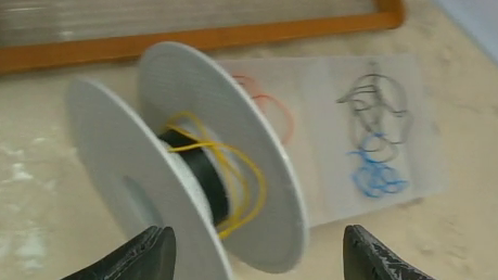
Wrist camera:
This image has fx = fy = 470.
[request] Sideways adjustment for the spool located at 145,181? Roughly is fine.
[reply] left: 8 cm
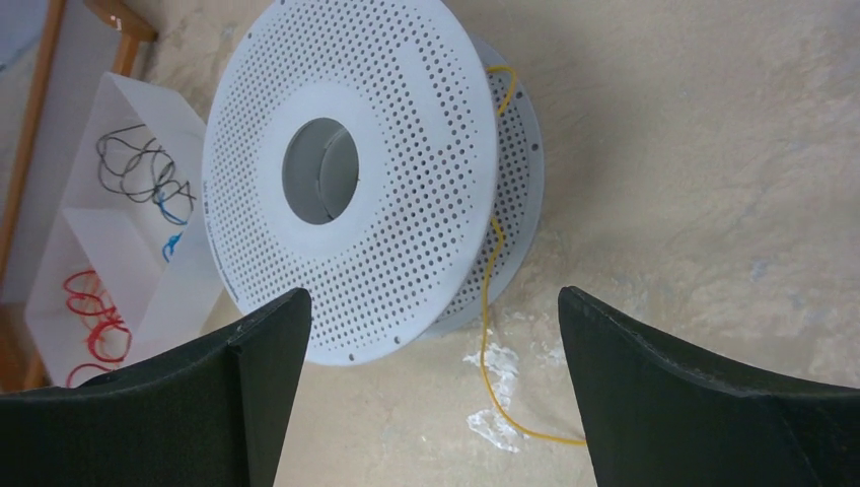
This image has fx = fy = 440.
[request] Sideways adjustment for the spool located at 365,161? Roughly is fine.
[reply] left: 3 cm
